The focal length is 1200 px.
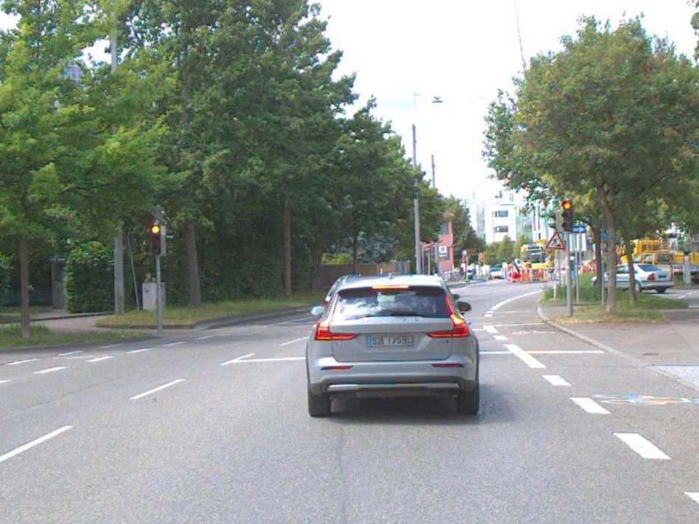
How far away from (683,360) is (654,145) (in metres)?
12.6

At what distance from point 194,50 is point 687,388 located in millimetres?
34279

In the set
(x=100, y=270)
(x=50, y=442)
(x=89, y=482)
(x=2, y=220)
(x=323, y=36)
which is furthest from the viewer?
(x=323, y=36)

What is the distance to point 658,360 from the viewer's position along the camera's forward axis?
19.8 meters

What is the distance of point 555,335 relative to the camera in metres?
26.6

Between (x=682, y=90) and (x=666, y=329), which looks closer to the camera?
(x=666, y=329)

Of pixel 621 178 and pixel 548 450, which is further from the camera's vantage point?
pixel 621 178

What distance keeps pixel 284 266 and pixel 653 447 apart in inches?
2219

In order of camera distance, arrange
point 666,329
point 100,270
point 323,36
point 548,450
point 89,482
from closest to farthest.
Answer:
point 89,482
point 548,450
point 666,329
point 100,270
point 323,36

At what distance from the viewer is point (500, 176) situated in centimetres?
4931

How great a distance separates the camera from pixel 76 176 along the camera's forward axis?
3130 cm

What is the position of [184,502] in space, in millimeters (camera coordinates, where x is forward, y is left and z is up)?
(8234, 1138, -1576)

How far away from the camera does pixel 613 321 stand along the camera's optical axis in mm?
31150

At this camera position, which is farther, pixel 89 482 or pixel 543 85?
pixel 543 85

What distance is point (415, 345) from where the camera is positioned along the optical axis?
1230 centimetres

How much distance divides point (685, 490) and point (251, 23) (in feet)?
117

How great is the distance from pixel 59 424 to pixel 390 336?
13.4 feet

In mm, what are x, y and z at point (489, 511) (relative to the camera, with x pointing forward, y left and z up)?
(7800, -911, -1546)

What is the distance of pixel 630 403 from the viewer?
46.2 feet

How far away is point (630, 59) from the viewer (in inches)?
1170

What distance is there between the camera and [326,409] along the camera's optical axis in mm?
13001

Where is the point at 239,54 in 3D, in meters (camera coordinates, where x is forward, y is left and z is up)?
(41.68, 3.82, 6.87)

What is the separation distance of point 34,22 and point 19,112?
343 centimetres
